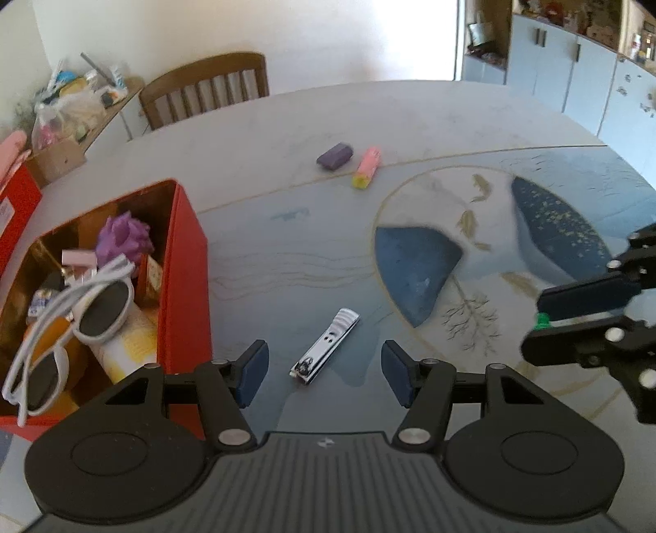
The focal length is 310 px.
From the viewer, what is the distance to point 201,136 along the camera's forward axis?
40.3 centimetres

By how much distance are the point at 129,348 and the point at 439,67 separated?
147.5 cm

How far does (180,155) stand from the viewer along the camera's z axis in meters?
0.37

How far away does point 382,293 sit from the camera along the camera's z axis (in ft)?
0.67

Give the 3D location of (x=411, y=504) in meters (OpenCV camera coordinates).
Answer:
(0.014, 0.036, 0.036)

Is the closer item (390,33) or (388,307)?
(388,307)

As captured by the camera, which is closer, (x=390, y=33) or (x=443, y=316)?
(x=443, y=316)

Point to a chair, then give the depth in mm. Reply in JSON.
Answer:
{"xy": [204, 88], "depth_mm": 878}

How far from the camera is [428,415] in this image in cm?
6.7

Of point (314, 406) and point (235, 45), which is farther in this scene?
point (235, 45)

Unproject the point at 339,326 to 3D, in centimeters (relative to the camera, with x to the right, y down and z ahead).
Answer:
(0.9, 3.2, 18.7)

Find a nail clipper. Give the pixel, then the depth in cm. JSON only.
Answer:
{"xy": [325, 347], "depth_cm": 17.7}

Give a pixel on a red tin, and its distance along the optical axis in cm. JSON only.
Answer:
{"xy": [184, 287], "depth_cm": 17.0}

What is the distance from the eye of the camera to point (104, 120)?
0.55 metres

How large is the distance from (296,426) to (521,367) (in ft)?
0.47

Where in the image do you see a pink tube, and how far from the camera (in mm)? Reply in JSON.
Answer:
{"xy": [366, 168], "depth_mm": 281}

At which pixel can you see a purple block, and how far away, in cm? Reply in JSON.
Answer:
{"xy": [335, 156], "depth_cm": 29.8}

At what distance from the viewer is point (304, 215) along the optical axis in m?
0.26

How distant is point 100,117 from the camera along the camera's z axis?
53.7cm

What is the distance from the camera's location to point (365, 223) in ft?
0.82

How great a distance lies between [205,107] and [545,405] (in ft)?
3.88

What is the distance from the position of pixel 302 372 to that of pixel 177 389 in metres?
0.09
